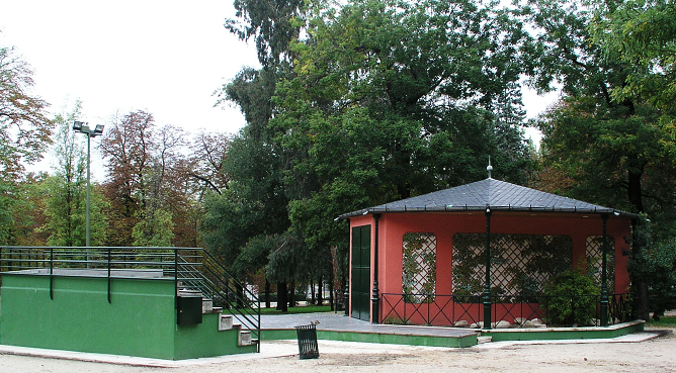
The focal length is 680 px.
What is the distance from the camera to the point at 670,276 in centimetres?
1718

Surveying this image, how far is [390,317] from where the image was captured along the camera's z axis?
16.3m

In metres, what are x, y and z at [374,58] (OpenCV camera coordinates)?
(1.35, -4.69, 24.87)

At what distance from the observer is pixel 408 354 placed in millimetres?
12587

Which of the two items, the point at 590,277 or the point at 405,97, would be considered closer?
the point at 590,277

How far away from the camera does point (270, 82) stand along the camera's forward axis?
28.8 m

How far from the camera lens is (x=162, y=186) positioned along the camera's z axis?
103 feet

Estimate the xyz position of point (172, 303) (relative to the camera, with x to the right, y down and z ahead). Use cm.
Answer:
(-273, 194, 1127)

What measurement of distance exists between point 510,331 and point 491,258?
2.24 metres

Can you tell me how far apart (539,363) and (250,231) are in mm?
21169

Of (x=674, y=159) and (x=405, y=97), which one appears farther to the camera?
(x=405, y=97)

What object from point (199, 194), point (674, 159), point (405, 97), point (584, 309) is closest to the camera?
point (584, 309)

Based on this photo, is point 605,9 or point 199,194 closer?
point 605,9

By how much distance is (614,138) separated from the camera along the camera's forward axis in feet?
71.5

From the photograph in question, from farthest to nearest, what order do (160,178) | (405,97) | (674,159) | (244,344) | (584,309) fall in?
(160,178), (405,97), (674,159), (584,309), (244,344)

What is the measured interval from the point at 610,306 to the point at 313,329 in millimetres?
8420

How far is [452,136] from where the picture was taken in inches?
1001

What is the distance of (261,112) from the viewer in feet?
95.0

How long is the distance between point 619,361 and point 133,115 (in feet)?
101

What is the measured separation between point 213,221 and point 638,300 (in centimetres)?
1859

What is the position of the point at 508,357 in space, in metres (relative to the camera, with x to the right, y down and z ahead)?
(3.00, 3.01, 12.02)

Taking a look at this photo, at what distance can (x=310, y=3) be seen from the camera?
26.7m

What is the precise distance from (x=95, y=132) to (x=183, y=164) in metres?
15.3
